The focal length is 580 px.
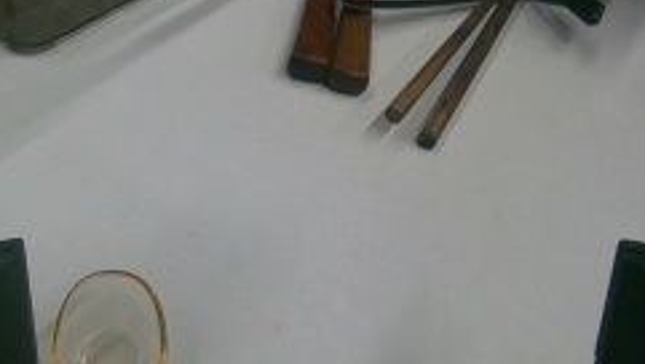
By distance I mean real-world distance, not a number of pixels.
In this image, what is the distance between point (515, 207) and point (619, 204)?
43 mm

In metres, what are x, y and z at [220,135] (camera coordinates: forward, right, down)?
(0.210, -0.037, -0.017)

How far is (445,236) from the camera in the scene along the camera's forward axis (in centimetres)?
19.7

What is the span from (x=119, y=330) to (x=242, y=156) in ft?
0.259

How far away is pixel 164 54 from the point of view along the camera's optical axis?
9.37 inches

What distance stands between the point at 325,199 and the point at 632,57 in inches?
8.00

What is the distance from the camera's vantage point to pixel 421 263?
187 millimetres

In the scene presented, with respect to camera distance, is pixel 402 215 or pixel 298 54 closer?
pixel 402 215

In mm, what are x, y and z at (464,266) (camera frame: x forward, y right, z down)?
(190, 45, 27)

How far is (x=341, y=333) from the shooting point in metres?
0.162

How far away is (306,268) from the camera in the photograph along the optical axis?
0.176m

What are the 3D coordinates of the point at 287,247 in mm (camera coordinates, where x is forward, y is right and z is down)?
(180, -11, 21)

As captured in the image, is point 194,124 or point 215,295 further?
point 194,124

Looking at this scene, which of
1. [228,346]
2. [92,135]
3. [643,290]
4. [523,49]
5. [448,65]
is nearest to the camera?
[643,290]

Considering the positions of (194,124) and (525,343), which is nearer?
(525,343)

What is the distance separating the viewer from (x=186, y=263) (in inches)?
6.60

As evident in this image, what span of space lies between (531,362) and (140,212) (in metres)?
0.124

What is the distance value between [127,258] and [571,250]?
5.79 inches

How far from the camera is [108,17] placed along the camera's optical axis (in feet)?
0.815

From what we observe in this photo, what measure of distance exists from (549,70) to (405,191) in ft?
0.401

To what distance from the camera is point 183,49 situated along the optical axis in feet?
0.797

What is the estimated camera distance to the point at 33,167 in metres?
0.182

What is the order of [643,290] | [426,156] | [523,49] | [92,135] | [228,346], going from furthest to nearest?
1. [523,49]
2. [426,156]
3. [92,135]
4. [228,346]
5. [643,290]
